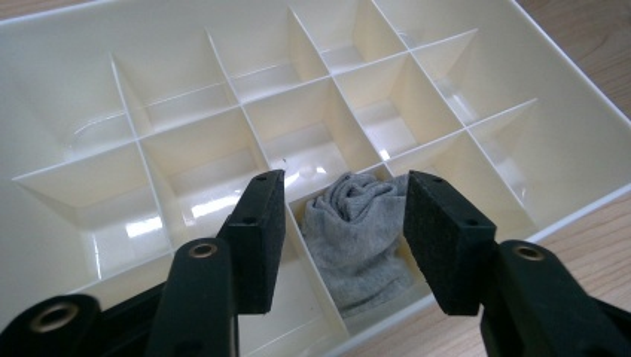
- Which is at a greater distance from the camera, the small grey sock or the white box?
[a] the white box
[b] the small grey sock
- [a] the white box
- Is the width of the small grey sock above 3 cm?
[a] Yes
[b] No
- [a] Yes
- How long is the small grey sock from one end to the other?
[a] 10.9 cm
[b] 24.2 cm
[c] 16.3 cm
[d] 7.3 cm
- [d] 7.3 cm
